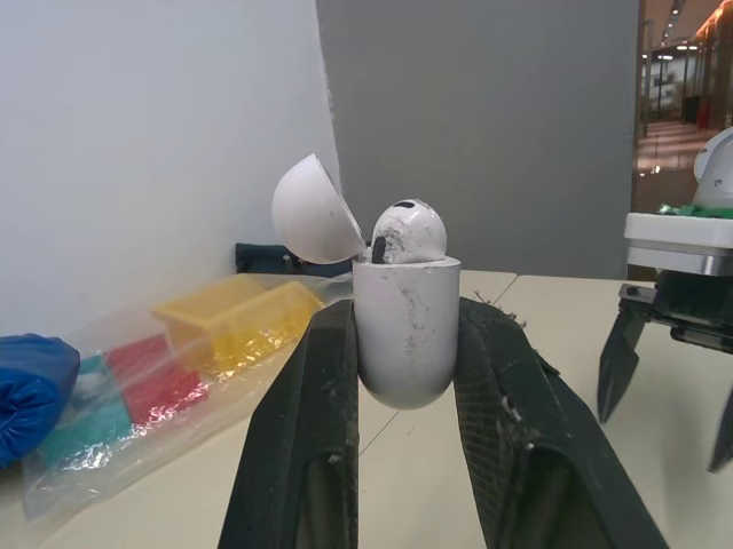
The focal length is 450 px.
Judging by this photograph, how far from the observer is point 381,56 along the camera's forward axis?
855mm

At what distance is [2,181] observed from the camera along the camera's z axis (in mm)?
480

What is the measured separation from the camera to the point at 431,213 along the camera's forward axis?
8.5 cm

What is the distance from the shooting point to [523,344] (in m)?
0.074

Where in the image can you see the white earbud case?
(404,331)

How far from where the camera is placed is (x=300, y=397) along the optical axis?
66 mm

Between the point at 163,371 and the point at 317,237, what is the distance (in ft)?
1.407

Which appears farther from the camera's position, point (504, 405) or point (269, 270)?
point (269, 270)

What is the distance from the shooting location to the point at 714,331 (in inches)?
8.53

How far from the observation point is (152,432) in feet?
1.288

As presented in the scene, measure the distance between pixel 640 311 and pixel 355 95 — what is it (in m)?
0.779

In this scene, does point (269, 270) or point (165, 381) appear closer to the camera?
point (165, 381)

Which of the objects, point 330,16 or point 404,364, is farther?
point 330,16

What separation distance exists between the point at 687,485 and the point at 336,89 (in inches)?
34.25

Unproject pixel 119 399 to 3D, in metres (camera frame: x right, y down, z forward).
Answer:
(-0.238, 0.119, 0.426)

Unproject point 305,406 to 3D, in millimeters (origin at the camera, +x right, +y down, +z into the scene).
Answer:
(-9, 19, 65)

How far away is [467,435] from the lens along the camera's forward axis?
0.261 ft

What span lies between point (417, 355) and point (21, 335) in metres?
0.546
